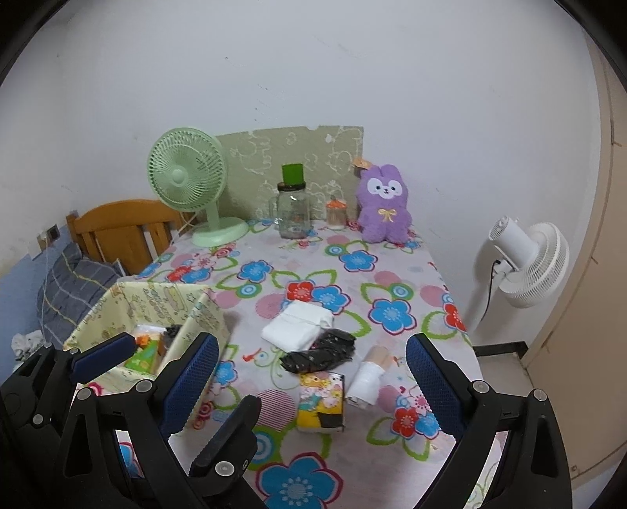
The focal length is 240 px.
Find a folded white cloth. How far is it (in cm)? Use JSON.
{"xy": [297, 325], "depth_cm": 33.2}
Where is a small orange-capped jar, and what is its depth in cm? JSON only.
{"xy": [336, 213], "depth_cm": 62.7}
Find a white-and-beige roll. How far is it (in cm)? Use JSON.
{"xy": [370, 376], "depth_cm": 26.0}
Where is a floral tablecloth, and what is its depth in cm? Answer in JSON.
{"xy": [396, 313], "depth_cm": 37.3}
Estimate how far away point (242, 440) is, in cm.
7.8
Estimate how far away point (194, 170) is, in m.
0.46
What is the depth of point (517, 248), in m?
0.49
